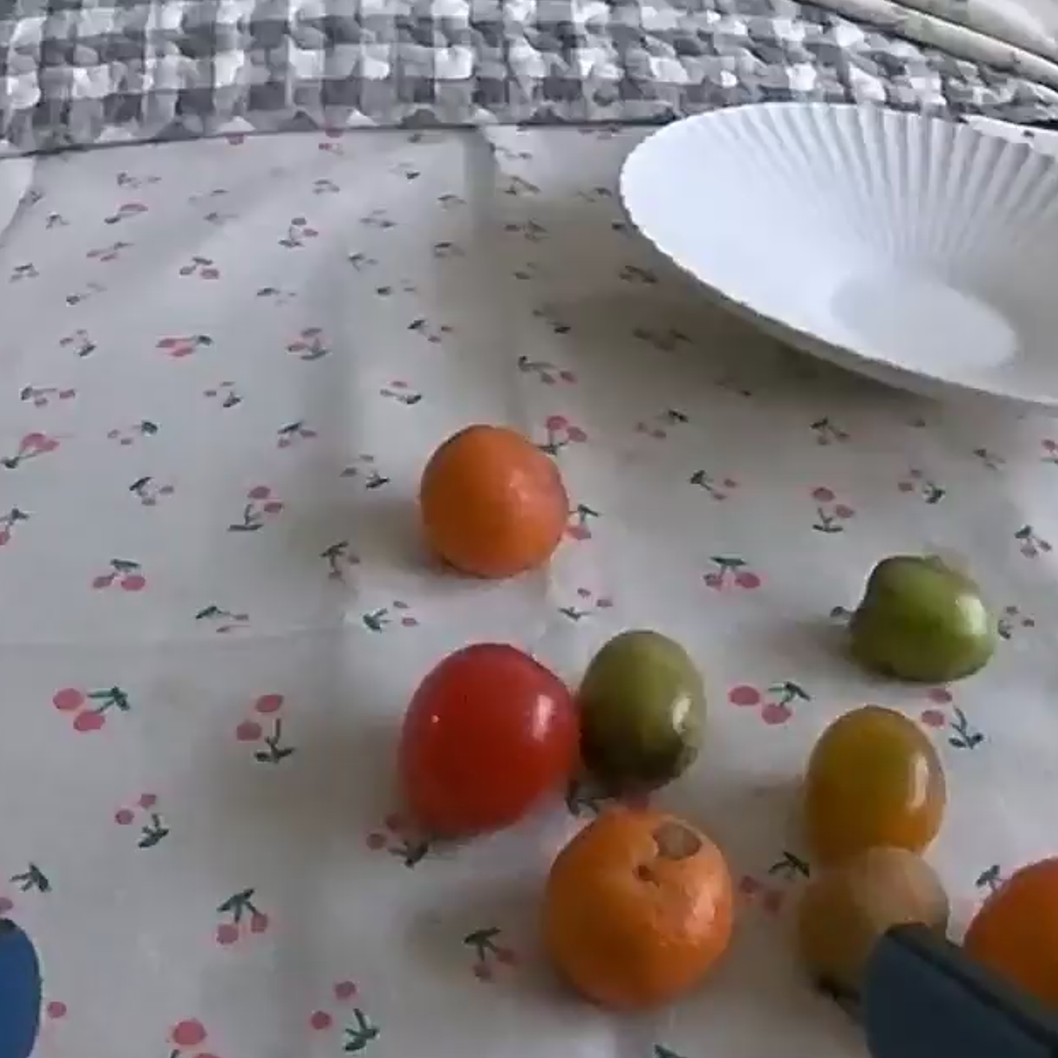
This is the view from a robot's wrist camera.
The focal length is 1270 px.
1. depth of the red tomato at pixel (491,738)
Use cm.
23.8 centimeters
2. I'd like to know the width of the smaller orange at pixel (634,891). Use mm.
34 millimeters
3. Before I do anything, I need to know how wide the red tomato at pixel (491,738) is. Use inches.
1.3 inches
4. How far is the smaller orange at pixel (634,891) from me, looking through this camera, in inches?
8.5 inches
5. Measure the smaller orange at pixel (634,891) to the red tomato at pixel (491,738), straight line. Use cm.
4.2 centimeters
